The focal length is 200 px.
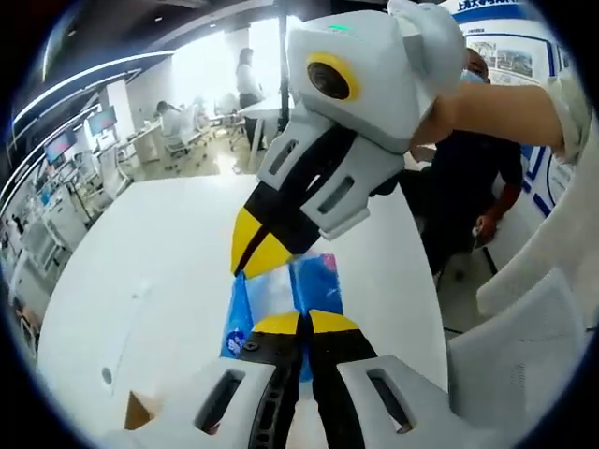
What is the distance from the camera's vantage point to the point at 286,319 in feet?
0.323

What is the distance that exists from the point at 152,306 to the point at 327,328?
385mm

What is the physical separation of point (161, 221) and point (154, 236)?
63 millimetres

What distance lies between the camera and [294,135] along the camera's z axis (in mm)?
122

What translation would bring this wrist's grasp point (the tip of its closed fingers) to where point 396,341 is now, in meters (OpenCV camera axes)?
(0.139, 0.130, 0.113)

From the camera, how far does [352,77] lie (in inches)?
2.44

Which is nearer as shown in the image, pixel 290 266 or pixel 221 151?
pixel 290 266

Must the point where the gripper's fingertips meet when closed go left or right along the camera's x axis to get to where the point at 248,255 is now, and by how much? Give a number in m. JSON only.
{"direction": "left", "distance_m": 0.037}

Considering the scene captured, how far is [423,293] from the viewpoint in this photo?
0.959 ft

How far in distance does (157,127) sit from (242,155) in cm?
173.9

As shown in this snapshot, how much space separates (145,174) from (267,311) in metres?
3.902

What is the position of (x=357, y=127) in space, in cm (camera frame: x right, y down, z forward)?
(2.8, -5.1, 9.5)

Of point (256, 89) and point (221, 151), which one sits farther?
point (221, 151)

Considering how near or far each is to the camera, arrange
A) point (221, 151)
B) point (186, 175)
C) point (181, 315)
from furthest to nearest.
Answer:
point (221, 151) → point (186, 175) → point (181, 315)

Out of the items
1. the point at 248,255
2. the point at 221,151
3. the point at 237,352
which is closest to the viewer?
the point at 237,352

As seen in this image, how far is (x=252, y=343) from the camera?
0.228 ft

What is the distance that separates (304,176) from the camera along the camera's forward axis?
127 millimetres

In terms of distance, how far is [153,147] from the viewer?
2684 millimetres

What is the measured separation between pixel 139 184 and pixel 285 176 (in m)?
0.959

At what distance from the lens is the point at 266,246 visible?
0.395 feet

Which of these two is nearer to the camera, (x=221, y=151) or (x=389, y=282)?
(x=389, y=282)

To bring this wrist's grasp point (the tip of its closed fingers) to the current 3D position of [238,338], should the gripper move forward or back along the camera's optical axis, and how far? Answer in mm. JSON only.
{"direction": "back", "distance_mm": 20}

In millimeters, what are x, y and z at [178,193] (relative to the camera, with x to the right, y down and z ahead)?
(-440, -102, 572)

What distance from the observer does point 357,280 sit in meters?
0.327

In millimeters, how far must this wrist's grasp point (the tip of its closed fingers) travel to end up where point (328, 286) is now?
19

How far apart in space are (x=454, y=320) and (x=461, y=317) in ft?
0.236

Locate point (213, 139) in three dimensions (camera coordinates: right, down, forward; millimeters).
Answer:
(-1860, -1667, 3416)
